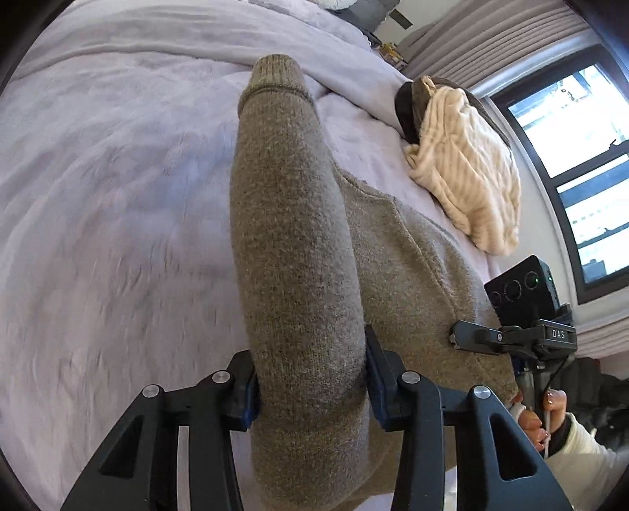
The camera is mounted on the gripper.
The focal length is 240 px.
| the cream striped garment at column 468, row 173 to the spot at pixel column 327, row 228 dist | 54.1 cm |
| the grey-brown knit sweater at column 298, row 243 z distance from camera | 8.0 cm |
| bed in view | yes |
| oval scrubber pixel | not in frame |
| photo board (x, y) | not visible |
